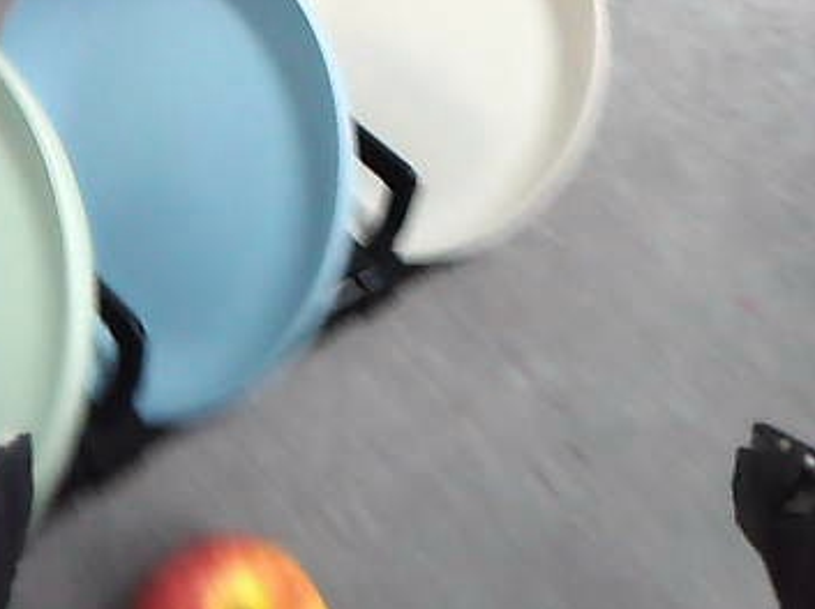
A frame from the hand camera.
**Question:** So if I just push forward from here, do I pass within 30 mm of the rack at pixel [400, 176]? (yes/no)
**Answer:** No.

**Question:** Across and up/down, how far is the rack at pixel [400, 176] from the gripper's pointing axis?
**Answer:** Right: 5 mm, down: 69 mm.

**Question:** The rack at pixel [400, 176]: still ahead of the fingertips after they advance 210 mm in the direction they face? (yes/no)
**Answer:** Yes.

